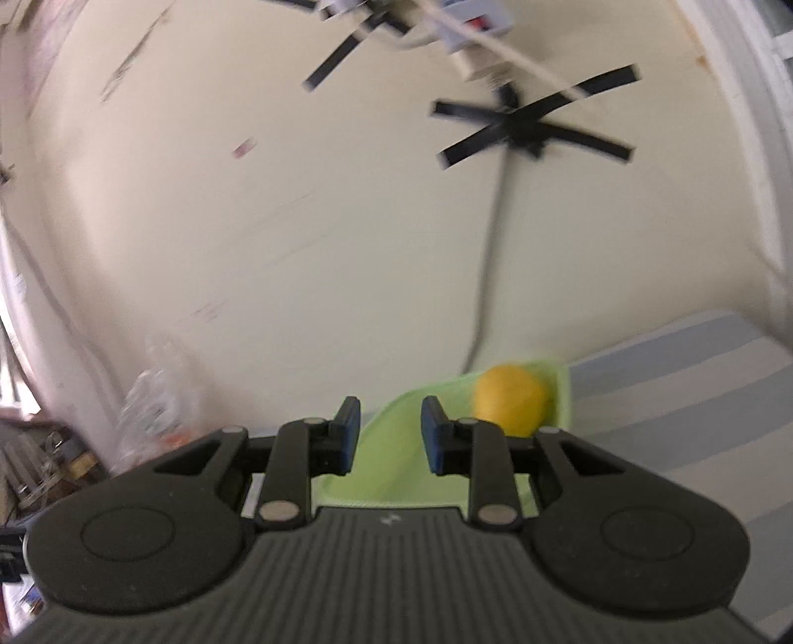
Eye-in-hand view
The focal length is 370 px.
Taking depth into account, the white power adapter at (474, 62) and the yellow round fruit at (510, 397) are 30.6 cm apart.
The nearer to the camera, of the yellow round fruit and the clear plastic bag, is the yellow round fruit.
